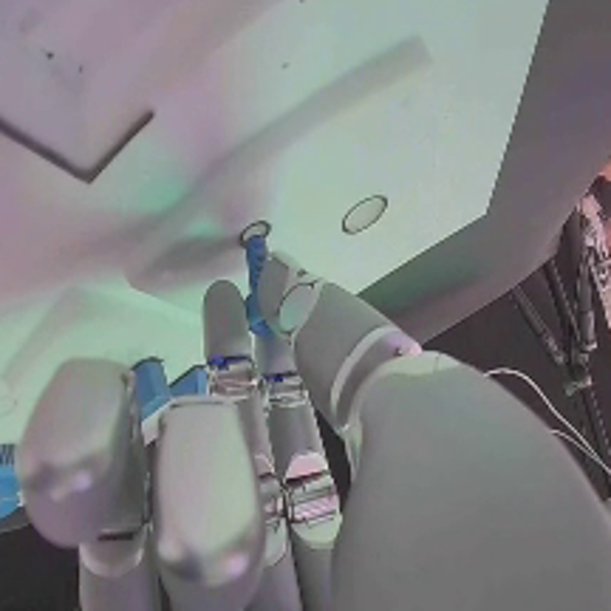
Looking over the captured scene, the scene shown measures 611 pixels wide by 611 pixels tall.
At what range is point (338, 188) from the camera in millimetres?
146

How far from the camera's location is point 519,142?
0.604 feet

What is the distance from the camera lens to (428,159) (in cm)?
16.0

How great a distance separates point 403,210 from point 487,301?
1.527ft

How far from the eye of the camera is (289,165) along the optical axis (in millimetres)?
123

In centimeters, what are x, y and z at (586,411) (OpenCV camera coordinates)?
(50.4, 13.3, 55.2)

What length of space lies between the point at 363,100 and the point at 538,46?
0.252ft

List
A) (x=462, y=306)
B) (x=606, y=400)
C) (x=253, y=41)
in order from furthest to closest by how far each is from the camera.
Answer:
(x=606, y=400) → (x=462, y=306) → (x=253, y=41)

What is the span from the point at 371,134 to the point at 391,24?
3.7 cm

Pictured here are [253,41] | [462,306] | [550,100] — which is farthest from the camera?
[462,306]

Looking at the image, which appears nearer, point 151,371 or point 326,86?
point 326,86

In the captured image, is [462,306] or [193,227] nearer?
[193,227]

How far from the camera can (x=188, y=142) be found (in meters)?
0.099

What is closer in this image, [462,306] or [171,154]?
[171,154]

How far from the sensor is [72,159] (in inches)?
2.56

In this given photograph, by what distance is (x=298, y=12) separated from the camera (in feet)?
0.267

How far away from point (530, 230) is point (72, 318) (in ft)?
1.286

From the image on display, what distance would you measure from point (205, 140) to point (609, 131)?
0.913ft

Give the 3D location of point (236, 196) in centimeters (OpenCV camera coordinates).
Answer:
(-2.2, -2.8, 12.4)

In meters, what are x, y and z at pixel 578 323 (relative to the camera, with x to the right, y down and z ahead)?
(0.481, 0.005, 0.570)

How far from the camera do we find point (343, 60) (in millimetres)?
99

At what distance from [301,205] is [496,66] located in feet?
0.277

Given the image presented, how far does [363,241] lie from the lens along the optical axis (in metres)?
0.195
